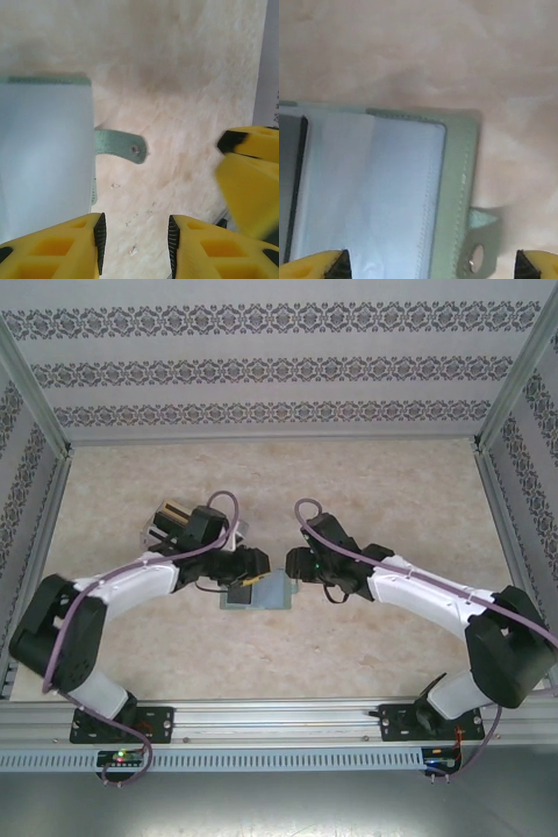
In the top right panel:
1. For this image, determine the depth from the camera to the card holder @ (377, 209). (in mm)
204 mm
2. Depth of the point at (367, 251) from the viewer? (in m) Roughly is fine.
0.20 m
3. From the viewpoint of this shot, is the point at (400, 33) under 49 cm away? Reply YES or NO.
YES
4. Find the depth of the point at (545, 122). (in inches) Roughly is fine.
7 in
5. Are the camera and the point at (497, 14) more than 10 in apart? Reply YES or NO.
NO
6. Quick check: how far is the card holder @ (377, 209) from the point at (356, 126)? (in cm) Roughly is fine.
4 cm
